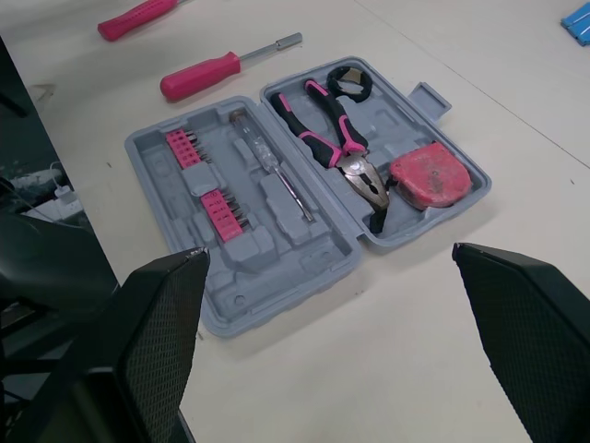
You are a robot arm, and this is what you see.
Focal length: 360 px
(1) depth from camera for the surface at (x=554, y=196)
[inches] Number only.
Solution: 12.9
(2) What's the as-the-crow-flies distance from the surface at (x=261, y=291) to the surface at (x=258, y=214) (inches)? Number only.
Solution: 2.5
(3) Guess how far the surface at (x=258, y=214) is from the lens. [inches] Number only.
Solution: 11.5
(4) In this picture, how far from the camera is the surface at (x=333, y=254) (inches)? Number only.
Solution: 10.9
